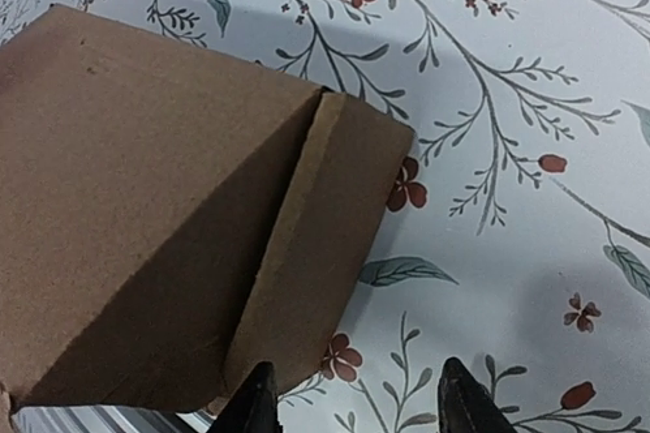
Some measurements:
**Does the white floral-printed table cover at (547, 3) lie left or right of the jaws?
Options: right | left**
right

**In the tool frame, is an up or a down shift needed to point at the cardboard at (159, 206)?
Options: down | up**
up

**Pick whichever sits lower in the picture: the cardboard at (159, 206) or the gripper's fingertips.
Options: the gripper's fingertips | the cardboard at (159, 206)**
the gripper's fingertips

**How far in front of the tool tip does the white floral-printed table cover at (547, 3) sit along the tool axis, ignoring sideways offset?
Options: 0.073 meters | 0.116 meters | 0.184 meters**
0.073 meters

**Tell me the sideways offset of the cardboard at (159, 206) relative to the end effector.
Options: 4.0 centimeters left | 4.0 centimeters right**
4.0 centimeters left

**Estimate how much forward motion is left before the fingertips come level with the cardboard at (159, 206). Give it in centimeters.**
0.9 centimeters

